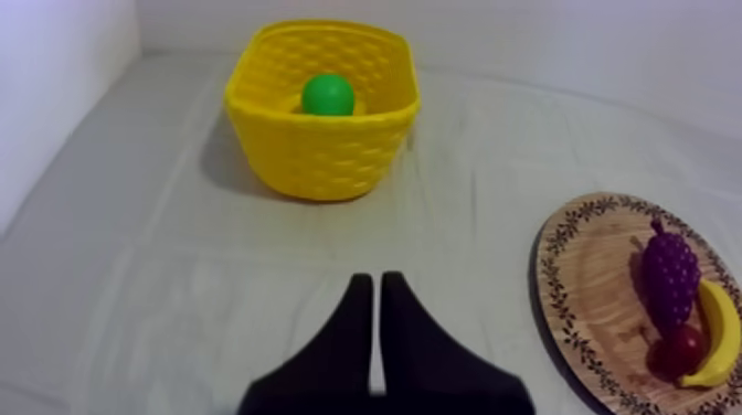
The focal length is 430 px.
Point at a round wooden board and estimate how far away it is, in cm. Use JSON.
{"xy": [596, 232], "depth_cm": 44.7}
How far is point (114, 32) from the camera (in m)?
0.610
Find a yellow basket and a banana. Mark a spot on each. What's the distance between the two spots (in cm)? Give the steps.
Yellow basket: pixel (320, 156), depth ≈ 41.5 cm
Banana: pixel (714, 369), depth ≈ 29.6 cm
Offset across the image ≈ 44.0 cm
Depth offset = 41.5 - 29.6 = 11.9 cm
Straight-line distance = √(offset across the image² + depth offset²) = √(44.0² + 11.9²) = 45.6 cm
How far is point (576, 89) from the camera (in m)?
0.697
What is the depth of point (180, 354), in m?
0.335
